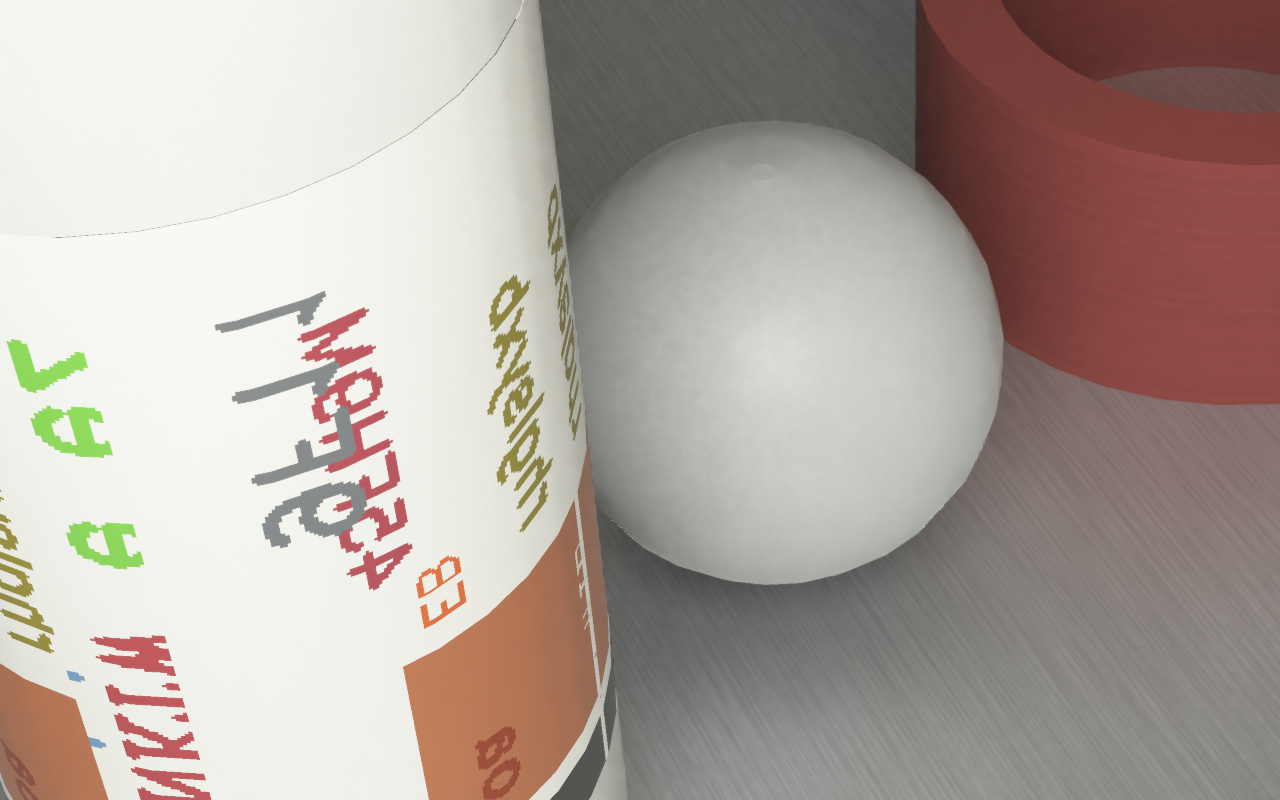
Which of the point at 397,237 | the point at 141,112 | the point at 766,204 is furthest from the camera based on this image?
the point at 766,204

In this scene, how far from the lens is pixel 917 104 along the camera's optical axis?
43.9 cm

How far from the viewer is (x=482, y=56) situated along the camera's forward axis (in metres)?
0.245

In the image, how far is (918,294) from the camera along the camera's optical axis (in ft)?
1.184

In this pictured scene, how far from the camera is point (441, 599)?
0.277m

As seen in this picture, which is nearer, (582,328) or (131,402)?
(131,402)

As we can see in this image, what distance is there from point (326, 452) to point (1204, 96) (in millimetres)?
264

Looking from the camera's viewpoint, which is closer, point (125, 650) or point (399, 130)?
point (399, 130)

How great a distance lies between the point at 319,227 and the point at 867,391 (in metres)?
0.133

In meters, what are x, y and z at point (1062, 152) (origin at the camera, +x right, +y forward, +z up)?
(0.063, 0.400, 0.037)

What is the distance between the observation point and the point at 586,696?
1.028ft

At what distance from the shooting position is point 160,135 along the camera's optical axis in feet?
0.741

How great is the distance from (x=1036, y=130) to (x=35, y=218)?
205mm

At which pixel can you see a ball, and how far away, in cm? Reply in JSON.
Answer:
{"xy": [780, 351], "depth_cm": 35.4}

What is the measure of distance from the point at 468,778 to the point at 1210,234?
15.9cm

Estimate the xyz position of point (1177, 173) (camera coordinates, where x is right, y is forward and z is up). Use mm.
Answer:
(78, 392, 33)

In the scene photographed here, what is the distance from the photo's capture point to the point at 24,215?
23.1 centimetres

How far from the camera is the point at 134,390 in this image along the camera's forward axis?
9.64 inches
